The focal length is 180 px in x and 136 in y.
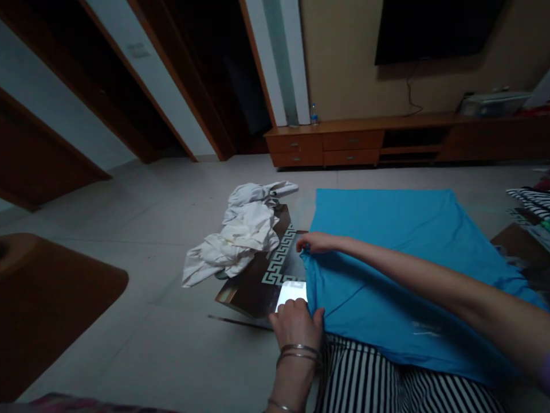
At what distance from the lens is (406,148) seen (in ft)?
4.66

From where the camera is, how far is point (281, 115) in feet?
5.92

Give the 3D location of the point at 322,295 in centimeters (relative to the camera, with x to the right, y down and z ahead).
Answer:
(10.2, 25.4, 36.3)

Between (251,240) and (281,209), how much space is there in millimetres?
345

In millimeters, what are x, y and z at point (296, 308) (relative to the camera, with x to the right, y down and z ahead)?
(39, 248, 313)

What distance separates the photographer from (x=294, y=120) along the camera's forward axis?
1.79 m

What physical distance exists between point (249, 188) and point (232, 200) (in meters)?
0.08

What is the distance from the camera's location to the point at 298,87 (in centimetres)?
158.5

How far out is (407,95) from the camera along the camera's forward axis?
54.98 inches

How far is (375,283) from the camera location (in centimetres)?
35.9

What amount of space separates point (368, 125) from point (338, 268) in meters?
1.80

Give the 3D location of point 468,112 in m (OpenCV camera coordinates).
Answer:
(1.426, -0.929, 1.135)

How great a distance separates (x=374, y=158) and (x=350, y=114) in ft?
1.86

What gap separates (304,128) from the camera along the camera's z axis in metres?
1.82

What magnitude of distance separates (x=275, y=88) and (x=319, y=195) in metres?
1.61

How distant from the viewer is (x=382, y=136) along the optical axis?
1.43 meters

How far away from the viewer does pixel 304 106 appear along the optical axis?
169.3cm

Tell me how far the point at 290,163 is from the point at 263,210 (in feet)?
4.66
